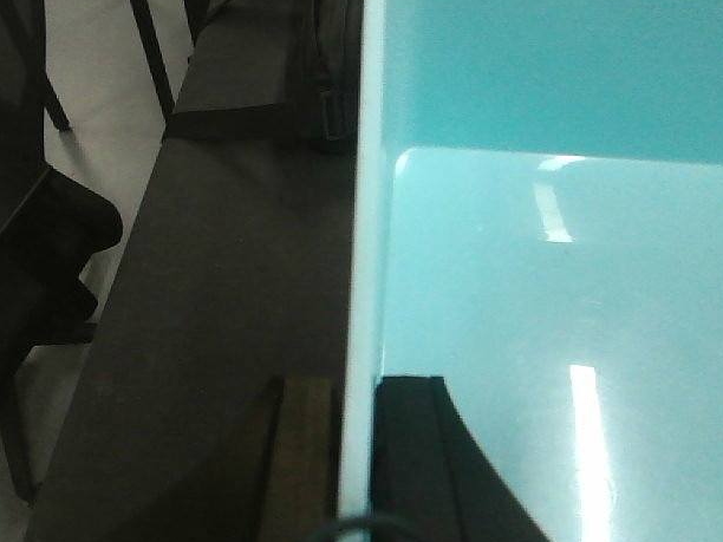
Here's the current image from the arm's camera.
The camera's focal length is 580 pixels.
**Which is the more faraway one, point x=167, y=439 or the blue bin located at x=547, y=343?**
point x=167, y=439

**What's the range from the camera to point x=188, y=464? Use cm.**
around 45.9 cm

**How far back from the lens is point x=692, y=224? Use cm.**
around 21.0 cm

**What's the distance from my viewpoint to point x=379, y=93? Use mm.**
around 113 mm

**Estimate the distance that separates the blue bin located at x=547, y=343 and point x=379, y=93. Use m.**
around 0.115 m

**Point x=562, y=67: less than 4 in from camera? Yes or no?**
no

